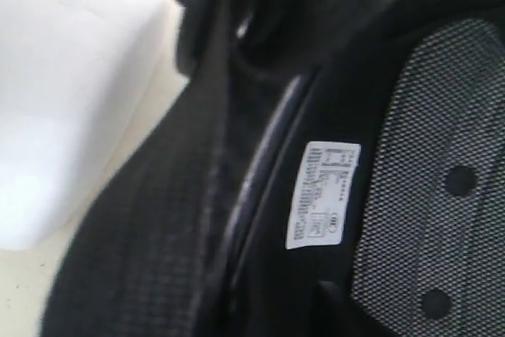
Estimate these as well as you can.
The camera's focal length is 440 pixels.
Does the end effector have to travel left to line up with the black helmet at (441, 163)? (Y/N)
N
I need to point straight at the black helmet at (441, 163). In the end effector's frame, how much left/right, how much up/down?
right: 90 mm; up: 23 mm
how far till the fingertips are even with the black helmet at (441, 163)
66 mm
